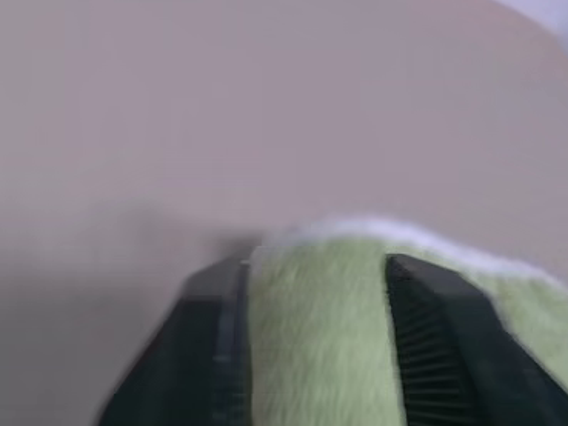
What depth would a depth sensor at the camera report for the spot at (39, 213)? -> Approx. 7.0 inches
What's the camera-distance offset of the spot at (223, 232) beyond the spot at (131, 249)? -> Approx. 1.2 inches
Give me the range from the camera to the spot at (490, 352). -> Approx. 2.8 inches
